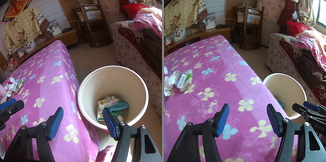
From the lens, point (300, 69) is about 48.2 cm away.
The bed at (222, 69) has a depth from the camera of 26.7 cm.
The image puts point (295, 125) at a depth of 6.1 cm.
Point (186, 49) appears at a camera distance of 41.5 cm.
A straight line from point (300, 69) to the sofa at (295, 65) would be 7.6 cm long.
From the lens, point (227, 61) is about 30.7 cm away.
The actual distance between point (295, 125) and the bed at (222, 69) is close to 26.3 cm.
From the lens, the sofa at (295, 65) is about 54.0 cm away.
